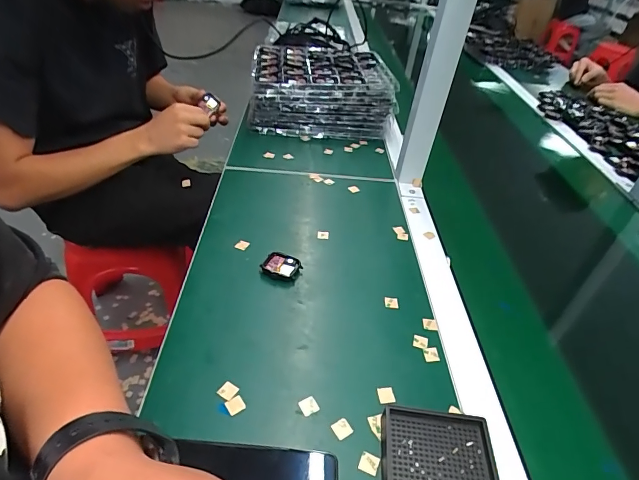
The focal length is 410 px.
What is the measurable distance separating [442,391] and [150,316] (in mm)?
1137

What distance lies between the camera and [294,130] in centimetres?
80.5

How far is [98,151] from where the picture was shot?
2.428 feet

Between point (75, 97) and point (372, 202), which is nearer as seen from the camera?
point (372, 202)

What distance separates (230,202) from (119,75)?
474 mm

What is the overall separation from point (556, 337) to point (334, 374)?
0.762 meters

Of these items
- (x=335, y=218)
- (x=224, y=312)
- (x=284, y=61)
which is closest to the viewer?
(x=224, y=312)

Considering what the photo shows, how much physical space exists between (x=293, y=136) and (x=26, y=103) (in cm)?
45.9

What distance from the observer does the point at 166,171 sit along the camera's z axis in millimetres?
884

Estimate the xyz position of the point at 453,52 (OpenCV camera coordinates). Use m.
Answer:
(0.184, -0.256, 0.554)

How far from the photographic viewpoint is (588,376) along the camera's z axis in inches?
35.52

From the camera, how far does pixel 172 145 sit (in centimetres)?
75.4

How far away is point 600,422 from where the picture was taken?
35.49 inches

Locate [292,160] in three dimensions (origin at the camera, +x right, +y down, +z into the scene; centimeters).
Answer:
(-4.9, -14.4, 73.8)

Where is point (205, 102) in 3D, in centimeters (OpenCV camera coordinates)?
(-23.3, -28.1, 83.0)

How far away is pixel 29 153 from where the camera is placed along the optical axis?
691mm

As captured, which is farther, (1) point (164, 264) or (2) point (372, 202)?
(1) point (164, 264)

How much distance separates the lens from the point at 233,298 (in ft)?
1.573

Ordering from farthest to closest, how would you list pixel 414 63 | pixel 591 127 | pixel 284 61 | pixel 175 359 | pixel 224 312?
pixel 414 63
pixel 591 127
pixel 284 61
pixel 224 312
pixel 175 359

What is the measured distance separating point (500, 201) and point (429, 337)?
1.163 m

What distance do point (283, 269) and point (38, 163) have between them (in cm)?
50.8

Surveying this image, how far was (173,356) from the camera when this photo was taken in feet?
1.368

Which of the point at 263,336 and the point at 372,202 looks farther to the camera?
the point at 372,202
